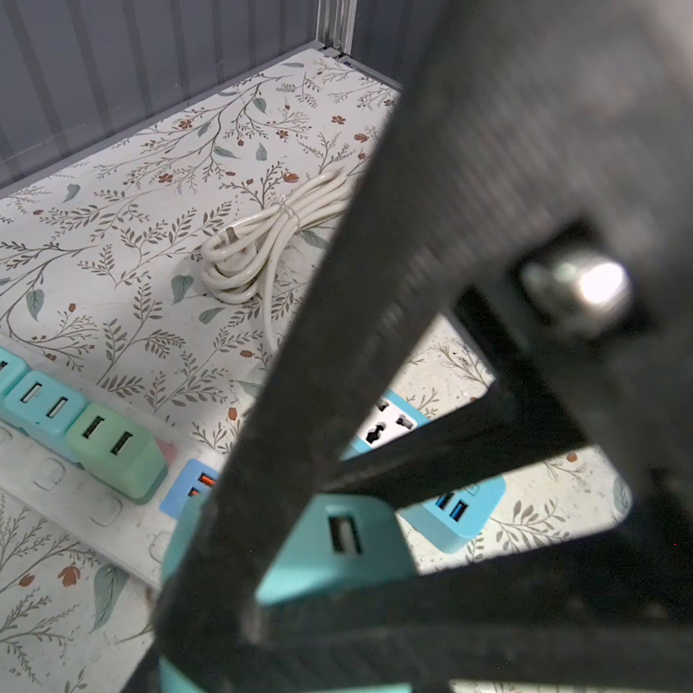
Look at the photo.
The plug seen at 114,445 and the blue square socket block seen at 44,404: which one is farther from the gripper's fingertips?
blue square socket block
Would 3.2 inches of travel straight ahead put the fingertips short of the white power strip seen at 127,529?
yes
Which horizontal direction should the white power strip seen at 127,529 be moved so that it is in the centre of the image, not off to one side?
right
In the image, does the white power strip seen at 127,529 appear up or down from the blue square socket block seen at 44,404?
down
